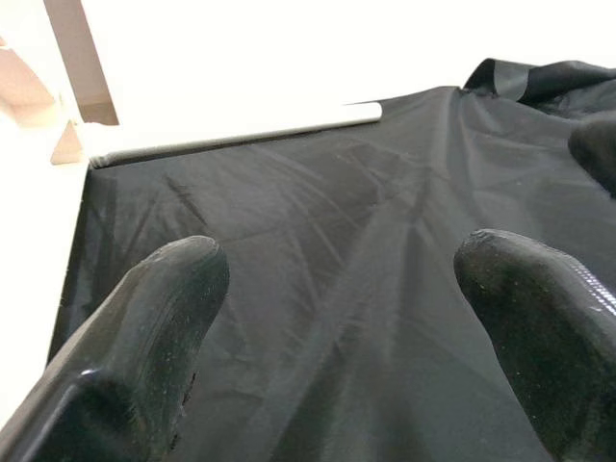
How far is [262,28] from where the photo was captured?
0.559 meters

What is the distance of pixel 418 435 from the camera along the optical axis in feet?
0.640

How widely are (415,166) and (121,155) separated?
12.56 inches

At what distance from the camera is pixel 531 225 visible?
0.351 meters

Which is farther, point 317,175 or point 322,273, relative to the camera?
point 317,175

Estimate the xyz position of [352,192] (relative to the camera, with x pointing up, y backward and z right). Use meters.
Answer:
(0.038, -0.390, 0.042)

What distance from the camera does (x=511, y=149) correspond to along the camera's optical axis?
1.613 feet

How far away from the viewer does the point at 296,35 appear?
58.4cm

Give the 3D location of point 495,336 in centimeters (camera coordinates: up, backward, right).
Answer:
(-2.3, -8.6, 4.1)

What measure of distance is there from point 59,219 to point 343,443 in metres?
0.252

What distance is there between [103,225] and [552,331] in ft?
1.166

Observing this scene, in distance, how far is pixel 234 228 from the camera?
0.333 m

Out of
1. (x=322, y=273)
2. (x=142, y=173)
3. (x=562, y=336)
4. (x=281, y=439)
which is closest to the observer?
(x=562, y=336)

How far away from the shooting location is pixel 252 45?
562mm

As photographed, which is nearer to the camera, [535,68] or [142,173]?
[142,173]

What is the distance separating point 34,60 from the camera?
0.844 feet

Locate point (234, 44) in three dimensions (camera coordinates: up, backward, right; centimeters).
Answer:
(26.3, -55.1, -10.6)

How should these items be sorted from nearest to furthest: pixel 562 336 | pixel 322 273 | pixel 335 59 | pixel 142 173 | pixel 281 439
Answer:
pixel 562 336, pixel 281 439, pixel 322 273, pixel 142 173, pixel 335 59

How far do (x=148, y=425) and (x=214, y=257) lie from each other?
1.43 inches

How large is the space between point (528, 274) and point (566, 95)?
667mm

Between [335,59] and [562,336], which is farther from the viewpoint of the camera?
[335,59]

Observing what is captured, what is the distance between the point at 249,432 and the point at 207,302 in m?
0.151

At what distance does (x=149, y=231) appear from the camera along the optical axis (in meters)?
0.342
